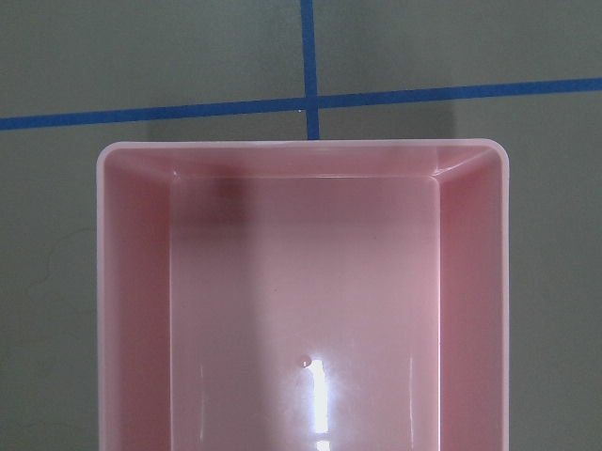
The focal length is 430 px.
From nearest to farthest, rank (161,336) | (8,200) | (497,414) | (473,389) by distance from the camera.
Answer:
(497,414), (473,389), (161,336), (8,200)

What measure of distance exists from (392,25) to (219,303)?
272 mm

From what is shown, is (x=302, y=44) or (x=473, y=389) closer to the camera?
(x=473, y=389)

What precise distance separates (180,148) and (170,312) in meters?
0.157

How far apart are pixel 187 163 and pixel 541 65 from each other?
0.295 meters

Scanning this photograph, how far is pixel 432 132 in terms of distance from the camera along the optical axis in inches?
14.14

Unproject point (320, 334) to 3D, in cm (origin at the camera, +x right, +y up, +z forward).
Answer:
(1.5, -9.1, 35.9)

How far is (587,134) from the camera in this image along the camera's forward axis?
0.356 m

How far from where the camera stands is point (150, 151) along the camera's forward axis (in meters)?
0.273

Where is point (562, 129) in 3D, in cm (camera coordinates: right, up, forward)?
(21.3, 7.8, 35.7)

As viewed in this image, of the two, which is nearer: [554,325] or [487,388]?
[487,388]

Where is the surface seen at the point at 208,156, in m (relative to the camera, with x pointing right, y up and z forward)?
(-0.061, 0.044, 0.285)

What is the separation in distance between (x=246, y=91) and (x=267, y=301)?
0.176 meters

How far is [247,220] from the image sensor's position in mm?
360

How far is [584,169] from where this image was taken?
356mm

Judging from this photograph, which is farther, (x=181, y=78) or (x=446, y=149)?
(x=181, y=78)

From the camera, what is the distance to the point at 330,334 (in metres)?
0.359

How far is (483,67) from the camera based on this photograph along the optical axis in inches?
14.09

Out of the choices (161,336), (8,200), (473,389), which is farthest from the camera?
(8,200)

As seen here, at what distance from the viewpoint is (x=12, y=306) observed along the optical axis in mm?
371

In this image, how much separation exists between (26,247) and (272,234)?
210mm

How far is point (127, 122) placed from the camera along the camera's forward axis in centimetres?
36.6

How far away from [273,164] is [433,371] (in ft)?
0.699
